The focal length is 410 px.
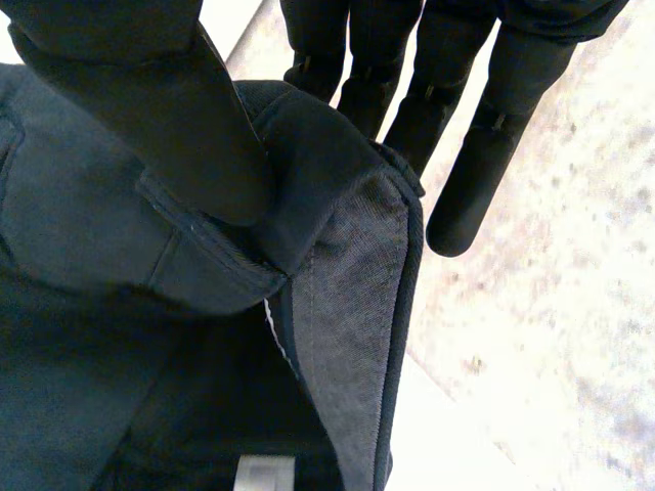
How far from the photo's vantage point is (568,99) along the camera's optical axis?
56.7 centimetres

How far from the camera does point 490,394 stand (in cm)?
61.5

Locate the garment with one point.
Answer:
[338,266]

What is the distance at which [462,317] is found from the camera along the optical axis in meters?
0.64

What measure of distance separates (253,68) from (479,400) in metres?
0.78

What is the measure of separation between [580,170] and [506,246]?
14.5 cm

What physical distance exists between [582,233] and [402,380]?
0.33 meters

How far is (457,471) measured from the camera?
0.49 m

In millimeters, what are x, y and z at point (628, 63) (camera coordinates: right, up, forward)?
(408, 239, 535)

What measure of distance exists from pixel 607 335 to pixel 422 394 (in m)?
0.27

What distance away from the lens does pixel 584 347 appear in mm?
558

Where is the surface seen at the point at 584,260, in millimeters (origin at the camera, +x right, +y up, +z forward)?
(365, -25, 559)

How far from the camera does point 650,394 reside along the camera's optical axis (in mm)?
520

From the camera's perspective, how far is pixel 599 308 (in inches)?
21.63

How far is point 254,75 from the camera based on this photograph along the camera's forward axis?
0.87 m
